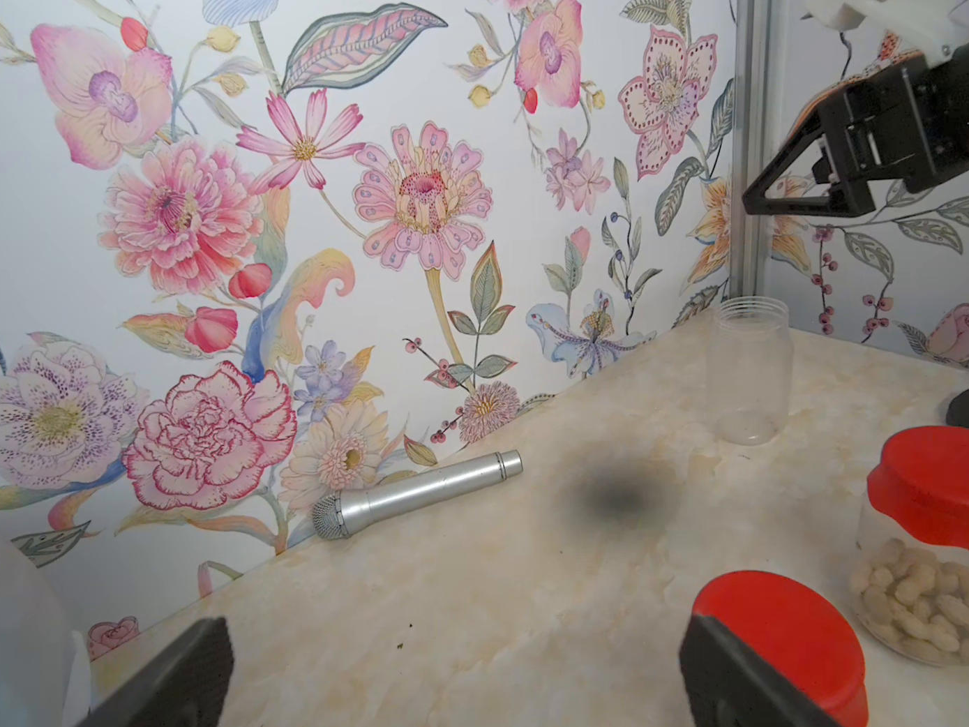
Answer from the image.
Input: What about the red lid seen at [963, 488], within 0.17 metres of the jaw tips? Write 1 for yes and 0 for no.
Output: 0
Input: Operator question: is the silver microphone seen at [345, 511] to the gripper's left in this view? Write 1 for yes and 0 for no.
Output: 1
Input: How far forward along the approach axis does the silver microphone sit relative to the gripper's fingertips? [metres]
Output: 0.322 metres
